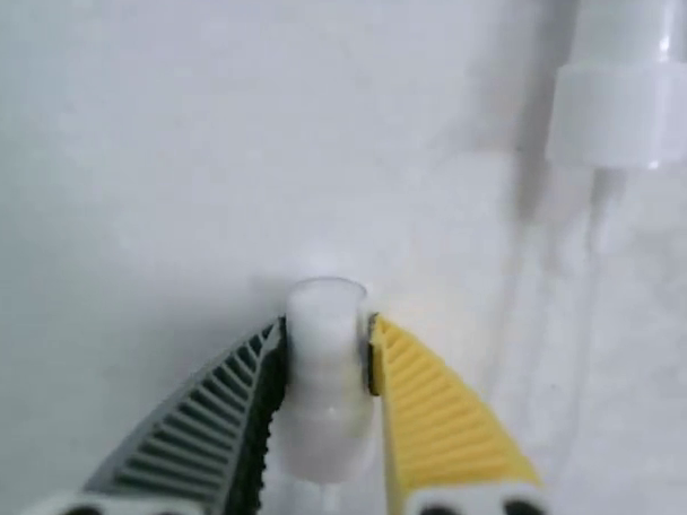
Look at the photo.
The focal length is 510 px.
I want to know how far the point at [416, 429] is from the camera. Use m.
Approximately 0.098 m.
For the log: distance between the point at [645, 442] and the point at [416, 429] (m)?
0.095 m
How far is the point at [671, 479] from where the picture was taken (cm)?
Its depth is about 15.5 cm.
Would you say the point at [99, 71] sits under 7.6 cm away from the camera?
No
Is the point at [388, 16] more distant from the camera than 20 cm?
No
